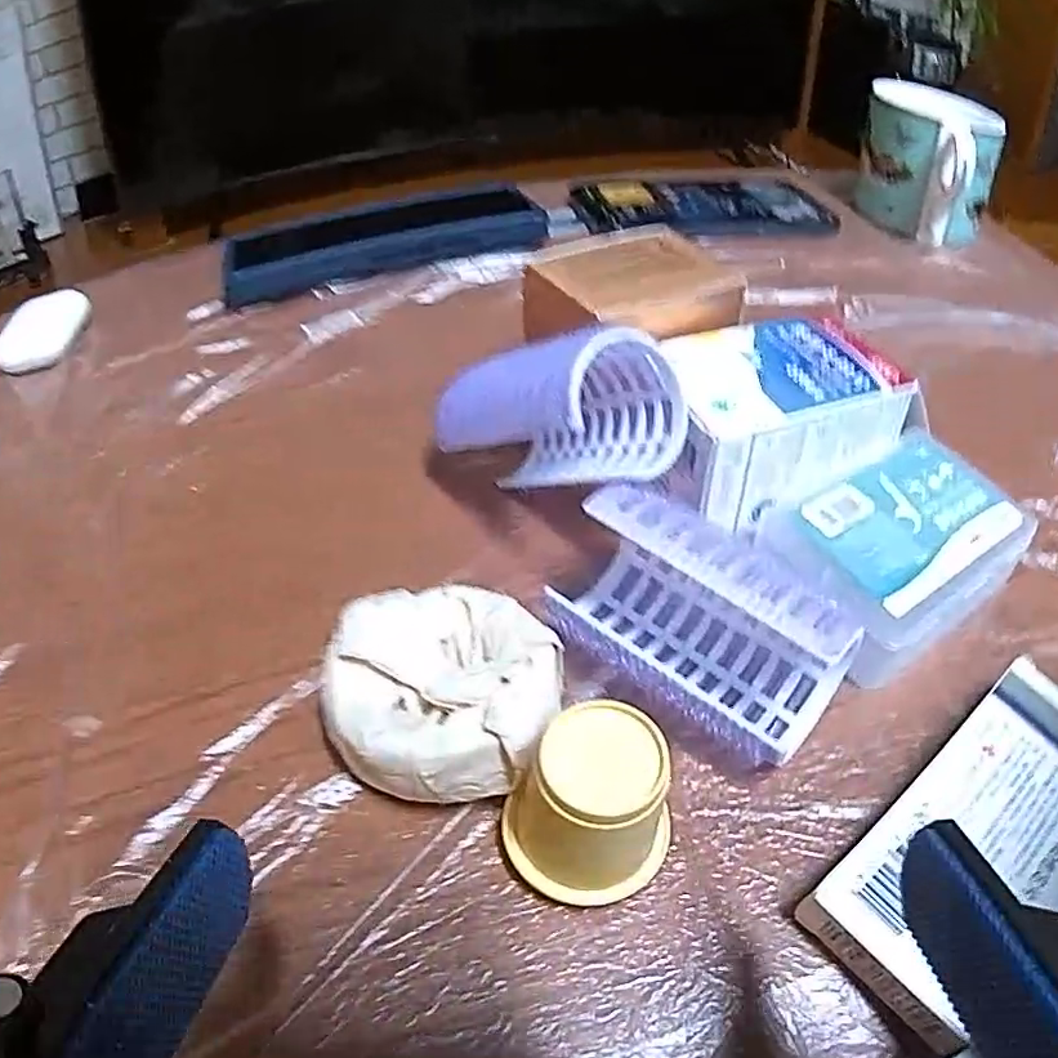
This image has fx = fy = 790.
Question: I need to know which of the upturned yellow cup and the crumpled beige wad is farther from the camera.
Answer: the crumpled beige wad

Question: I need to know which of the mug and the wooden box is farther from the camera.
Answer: the mug

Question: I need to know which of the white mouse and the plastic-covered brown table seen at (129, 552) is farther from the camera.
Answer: the white mouse

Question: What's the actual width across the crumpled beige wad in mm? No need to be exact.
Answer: 56 millimeters

